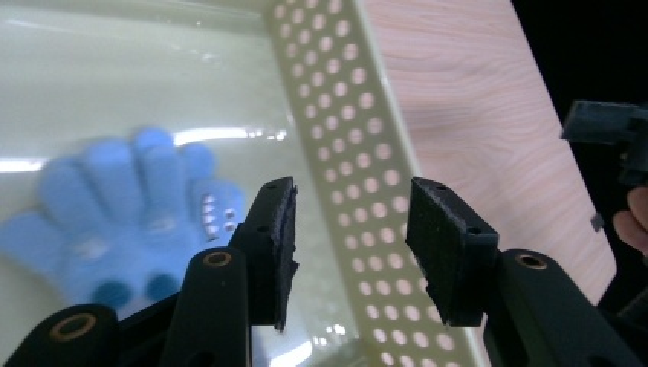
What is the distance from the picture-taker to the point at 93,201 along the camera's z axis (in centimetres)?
14.5

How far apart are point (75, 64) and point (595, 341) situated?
0.224m

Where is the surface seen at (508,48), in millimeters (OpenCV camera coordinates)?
(286, -211, 513)

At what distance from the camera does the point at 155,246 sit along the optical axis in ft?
0.492

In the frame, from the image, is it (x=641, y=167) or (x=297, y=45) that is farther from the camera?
(x=297, y=45)

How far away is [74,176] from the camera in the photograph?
5.73 inches

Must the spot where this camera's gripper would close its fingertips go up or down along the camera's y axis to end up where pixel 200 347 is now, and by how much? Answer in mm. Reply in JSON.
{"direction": "down", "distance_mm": 16}

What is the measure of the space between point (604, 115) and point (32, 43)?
1.028ft

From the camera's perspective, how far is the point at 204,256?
0.069 m

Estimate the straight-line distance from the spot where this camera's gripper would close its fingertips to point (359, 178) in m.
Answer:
0.087

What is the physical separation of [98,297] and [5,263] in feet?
0.145

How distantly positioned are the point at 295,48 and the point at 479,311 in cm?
19.9

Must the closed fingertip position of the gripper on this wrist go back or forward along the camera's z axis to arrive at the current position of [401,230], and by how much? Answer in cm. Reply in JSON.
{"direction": "forward", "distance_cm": 6.9}

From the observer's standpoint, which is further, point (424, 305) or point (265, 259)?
point (424, 305)

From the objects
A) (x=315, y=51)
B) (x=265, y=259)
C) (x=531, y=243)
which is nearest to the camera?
(x=265, y=259)

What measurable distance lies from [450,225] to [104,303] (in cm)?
13.7

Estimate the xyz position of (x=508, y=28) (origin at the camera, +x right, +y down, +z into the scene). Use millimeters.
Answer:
(298, -252, 534)

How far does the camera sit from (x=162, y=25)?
0.201 meters

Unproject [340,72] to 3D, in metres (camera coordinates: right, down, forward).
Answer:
(0.009, -0.066, 0.198)

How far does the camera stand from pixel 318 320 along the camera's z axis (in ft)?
0.693

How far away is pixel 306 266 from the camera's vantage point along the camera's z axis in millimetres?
216

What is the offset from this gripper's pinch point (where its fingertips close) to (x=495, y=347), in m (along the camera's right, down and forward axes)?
(0.027, 0.027, -0.044)

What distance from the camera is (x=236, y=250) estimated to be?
7.1 cm

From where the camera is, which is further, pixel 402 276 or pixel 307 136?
pixel 307 136

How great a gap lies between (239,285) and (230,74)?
18.9 cm

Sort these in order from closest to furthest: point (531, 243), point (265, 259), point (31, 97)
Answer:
point (265, 259)
point (31, 97)
point (531, 243)

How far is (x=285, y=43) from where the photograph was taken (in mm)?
232
